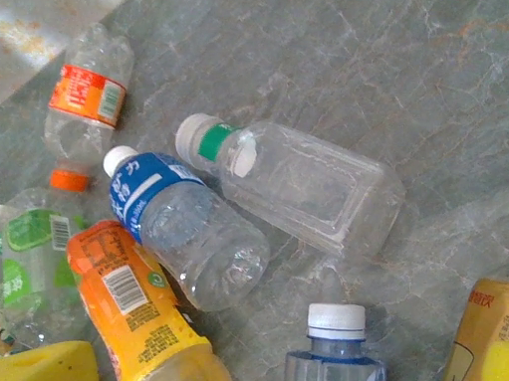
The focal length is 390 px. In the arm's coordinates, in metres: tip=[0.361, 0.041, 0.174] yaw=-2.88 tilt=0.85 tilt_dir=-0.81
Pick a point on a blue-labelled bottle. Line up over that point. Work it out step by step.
Blue-labelled bottle: pixel (179, 231)
Spot straight below the gripper: (414, 335)
Error right in the image ≈ -0.124 m
Error up in the image ≈ 0.062 m
Image right, in the arm's axes = (cos(yaw), sin(yaw)) = (cos(-2.88), sin(-2.88)) = (-0.966, -0.259)
Image up, in the arm's axes = (-sin(yaw), cos(yaw)) = (0.259, -0.966)
Move = error right · image right + error up · image up = -0.124 · (-0.966, -0.259) + 0.062 · (0.259, -0.966) = (0.136, -0.028) m
New position = tip + move = (0.361, 0.041) + (0.136, -0.028) = (0.497, 0.013) m
Length of the move = √(0.136² + (-0.028)²) = 0.139 m
Already lined up (within 0.02 m)? 0.139 ≥ 0.02, so no
